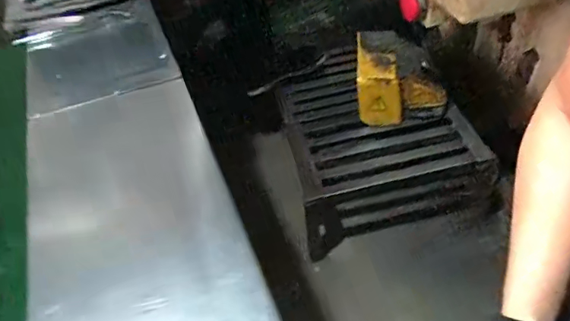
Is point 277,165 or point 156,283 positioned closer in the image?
point 156,283

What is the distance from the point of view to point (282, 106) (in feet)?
4.485

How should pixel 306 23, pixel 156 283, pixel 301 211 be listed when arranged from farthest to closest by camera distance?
pixel 306 23
pixel 301 211
pixel 156 283

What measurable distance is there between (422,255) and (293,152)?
17.47 inches

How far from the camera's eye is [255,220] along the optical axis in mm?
1219

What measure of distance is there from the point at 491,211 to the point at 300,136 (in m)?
0.522

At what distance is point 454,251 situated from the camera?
1303 mm

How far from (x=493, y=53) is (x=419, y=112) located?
262mm

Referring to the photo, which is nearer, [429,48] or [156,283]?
[156,283]

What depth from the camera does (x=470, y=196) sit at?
4.127 ft

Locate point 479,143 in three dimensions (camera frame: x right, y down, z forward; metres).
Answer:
(0.479, -0.042, 1.228)

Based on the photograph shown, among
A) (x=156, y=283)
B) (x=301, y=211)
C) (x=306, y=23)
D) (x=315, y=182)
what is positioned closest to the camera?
(x=156, y=283)

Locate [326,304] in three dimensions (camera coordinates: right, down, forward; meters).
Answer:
(0.110, 0.382, 1.320)

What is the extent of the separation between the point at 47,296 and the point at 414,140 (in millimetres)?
958

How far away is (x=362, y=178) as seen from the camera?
1.192 meters

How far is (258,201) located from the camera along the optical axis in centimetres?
121.4

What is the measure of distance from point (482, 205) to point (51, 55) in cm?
103.8

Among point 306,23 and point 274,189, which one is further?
point 306,23

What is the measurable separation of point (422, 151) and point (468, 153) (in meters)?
0.109

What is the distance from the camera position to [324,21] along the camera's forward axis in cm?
145.1

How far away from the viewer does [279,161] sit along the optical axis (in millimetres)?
1222

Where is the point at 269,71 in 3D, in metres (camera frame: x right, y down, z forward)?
(-0.047, -0.270, 1.505)

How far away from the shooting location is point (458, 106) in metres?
1.252
